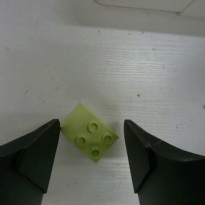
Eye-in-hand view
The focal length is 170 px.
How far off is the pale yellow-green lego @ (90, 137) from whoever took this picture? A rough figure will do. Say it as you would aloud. Fourteen centimetres.
